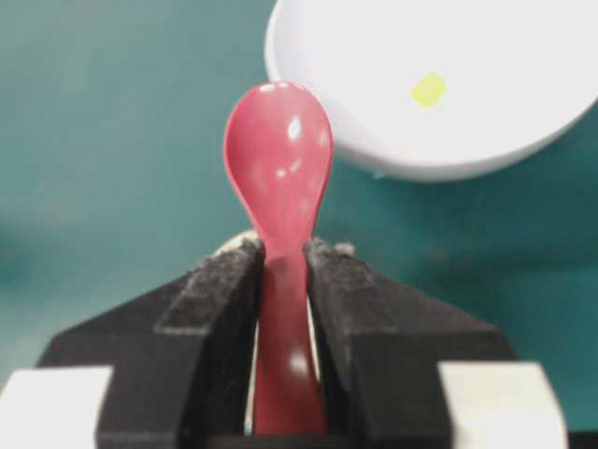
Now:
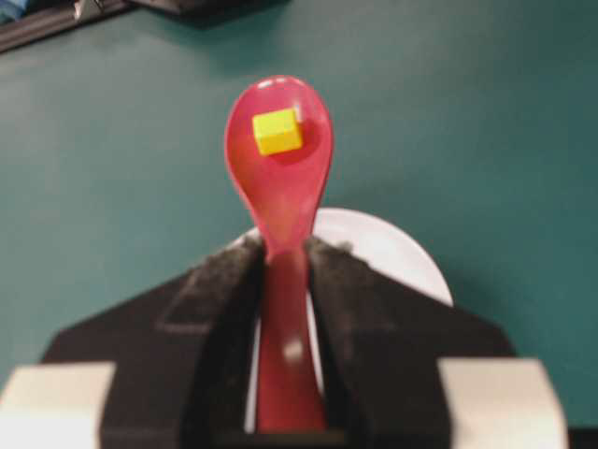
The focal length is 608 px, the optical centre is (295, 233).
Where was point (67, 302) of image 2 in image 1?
[127, 36]
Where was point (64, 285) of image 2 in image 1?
[125, 20]
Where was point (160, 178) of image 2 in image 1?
out of view
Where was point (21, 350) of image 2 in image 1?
[71, 77]
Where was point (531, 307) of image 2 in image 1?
out of view
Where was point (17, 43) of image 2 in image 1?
out of view
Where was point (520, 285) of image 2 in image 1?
out of view
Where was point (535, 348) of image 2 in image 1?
out of view
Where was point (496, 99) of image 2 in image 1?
out of view
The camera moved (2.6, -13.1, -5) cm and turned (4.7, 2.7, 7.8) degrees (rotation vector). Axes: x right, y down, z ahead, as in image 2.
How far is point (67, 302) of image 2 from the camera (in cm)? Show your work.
Same point in image 1: (127, 36)
Lens distortion: small
Corrected for the turn = (127, 36) rotated by (-4.7, -2.7, -7.8) degrees = (78, 113)
Shift in y = 113 - 302 = -189 px
Pixels from centre = 113 - 233 = -120 px
Depth = (focal length · move down - pixels from centre · move ahead) / shift = (608 · (-13.1) - (-120) · (-5)) / (-189) = (-7964.8 - 600) / (-189) = -8564.8 / (-189) = 45.3 cm
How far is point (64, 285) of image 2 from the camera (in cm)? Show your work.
Same point in image 1: (125, 20)
Lens distortion: small
Corrected for the turn = (125, 20) rotated by (-4.7, -2.7, -7.8) degrees = (74, 98)
Shift in y = 98 - 285 = -187 px
Pixels from centre = 98 - 233 = -135 px
Depth = (focal length · move down - pixels from centre · move ahead) / shift = (608 · (-13.1) - (-135) · (-5)) / (-187) = (-7964.8 - 675) / (-187) = -8639.8 / (-187) = 46.2 cm
